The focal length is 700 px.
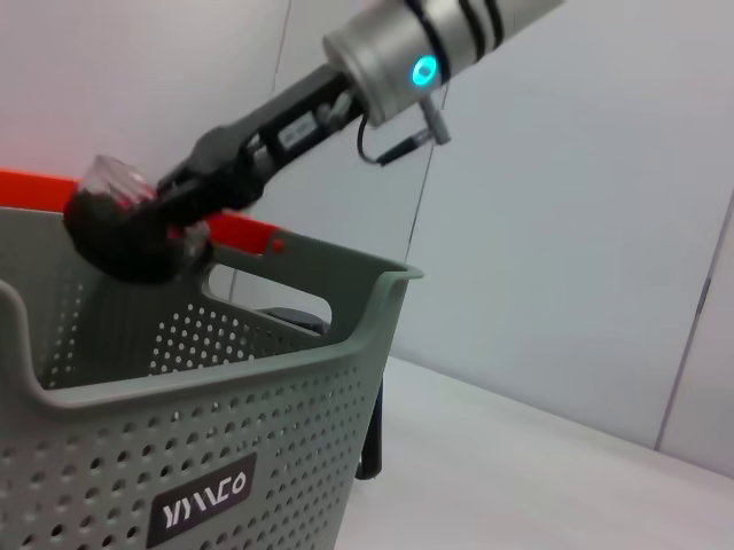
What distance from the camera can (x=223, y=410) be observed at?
26.9 cm

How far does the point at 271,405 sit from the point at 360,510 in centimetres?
24.8

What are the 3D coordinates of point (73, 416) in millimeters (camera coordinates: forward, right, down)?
(208, -84, 41)

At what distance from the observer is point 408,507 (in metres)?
0.538

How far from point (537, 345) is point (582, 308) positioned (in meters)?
0.075

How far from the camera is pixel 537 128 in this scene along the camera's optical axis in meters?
0.899

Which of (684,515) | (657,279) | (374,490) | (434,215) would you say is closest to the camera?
(374,490)

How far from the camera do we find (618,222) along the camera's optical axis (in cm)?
85.4

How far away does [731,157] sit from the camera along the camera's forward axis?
0.795m

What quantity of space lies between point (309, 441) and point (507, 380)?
63.1 centimetres

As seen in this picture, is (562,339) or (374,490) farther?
(562,339)

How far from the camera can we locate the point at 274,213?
3.468 feet

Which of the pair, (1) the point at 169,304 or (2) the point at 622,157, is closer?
(1) the point at 169,304

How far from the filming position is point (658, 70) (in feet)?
2.722

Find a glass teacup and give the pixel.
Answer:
[120, 212]

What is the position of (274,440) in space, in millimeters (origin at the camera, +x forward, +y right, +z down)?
(308, -37, 71)

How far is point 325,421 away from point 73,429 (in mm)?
155

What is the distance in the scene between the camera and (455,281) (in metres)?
0.959
